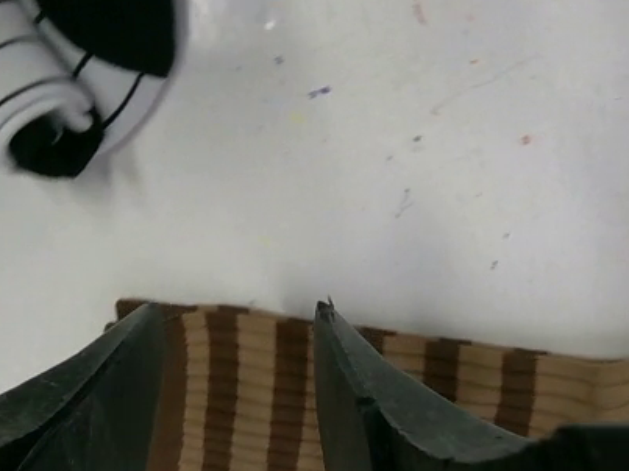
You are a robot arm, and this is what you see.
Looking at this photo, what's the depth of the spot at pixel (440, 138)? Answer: approx. 19.2 cm
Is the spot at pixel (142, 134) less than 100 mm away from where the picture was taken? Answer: no
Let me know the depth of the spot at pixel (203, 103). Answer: approx. 19.7 cm
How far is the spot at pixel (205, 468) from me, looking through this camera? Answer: approx. 22.2 cm
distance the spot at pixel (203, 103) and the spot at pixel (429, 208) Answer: approx. 8.0 cm
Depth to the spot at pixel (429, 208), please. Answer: approx. 19.8 cm
